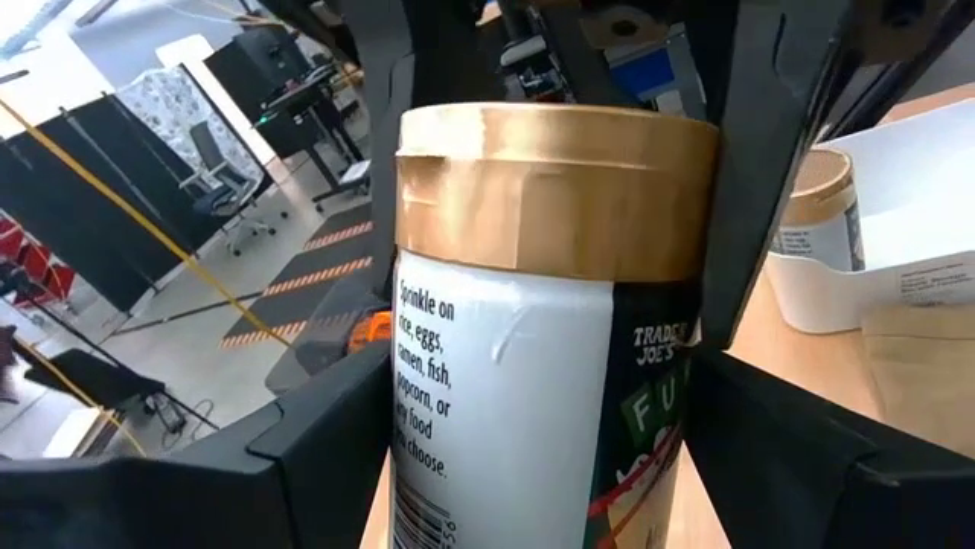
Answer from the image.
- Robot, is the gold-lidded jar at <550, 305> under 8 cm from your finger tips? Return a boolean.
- true
